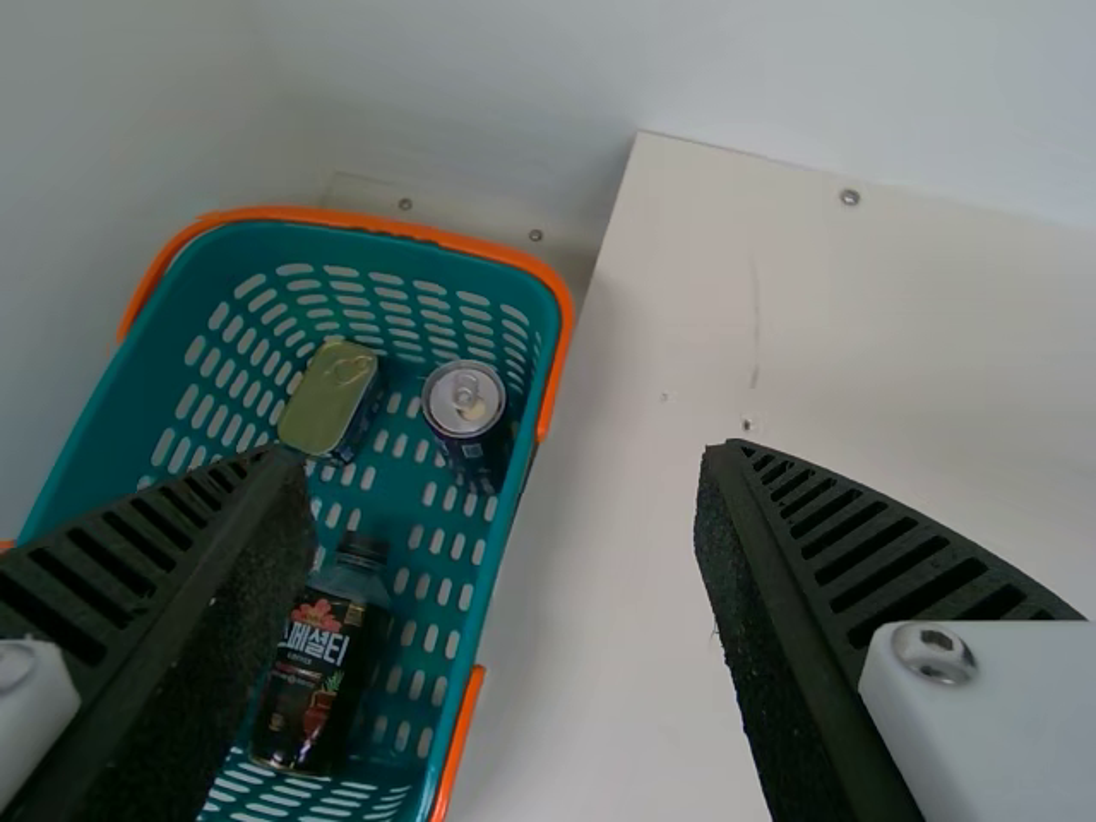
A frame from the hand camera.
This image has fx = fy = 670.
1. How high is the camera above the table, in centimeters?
41.6 cm
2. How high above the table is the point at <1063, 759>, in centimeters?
35.3 cm
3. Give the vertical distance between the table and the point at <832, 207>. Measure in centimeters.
0.0 cm
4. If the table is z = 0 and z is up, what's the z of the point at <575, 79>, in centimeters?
3.6 cm
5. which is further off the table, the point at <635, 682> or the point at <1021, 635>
The point at <1021, 635>
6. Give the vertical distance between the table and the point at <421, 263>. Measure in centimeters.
2.1 cm
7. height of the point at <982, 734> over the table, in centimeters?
35.2 cm
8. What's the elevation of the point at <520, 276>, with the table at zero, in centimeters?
4.3 cm
